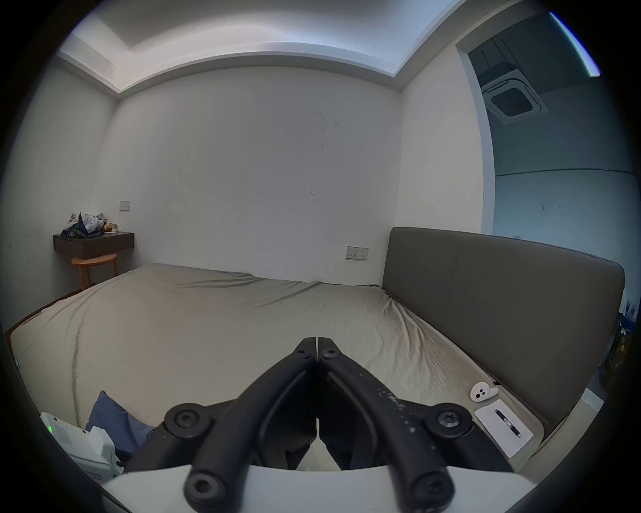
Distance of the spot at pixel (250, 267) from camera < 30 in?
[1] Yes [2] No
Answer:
[2]
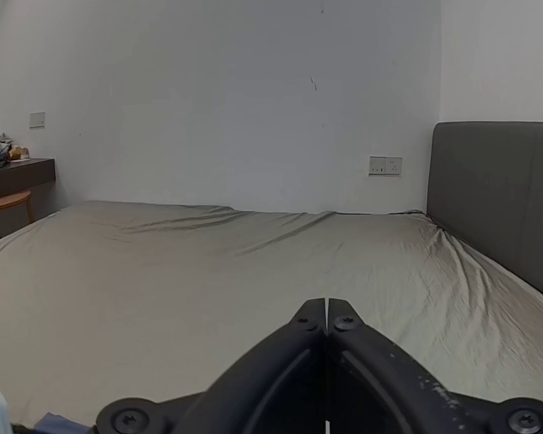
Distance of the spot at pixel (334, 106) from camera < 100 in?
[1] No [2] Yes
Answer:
[2]
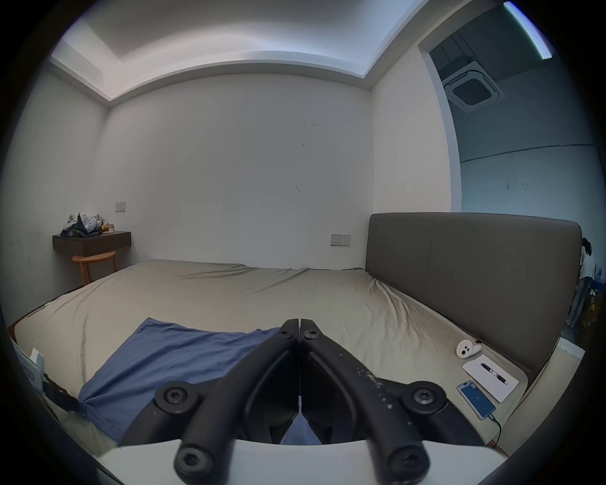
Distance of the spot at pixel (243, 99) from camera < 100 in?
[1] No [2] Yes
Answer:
[2]
